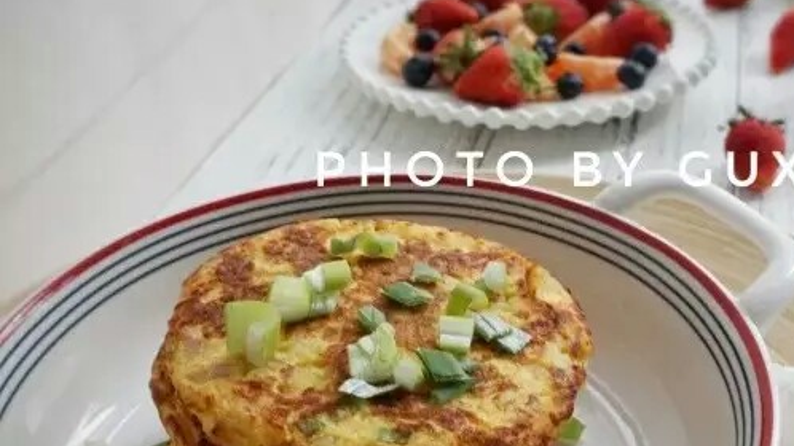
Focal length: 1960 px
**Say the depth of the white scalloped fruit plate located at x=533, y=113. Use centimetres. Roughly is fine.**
71 cm

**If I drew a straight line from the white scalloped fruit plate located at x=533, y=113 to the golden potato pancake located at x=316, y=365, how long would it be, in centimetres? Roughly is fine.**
27 cm

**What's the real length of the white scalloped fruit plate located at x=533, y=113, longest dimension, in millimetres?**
134 mm

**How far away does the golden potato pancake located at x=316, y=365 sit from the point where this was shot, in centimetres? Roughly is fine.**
45 cm

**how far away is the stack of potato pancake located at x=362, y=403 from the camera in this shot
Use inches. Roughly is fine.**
17 in

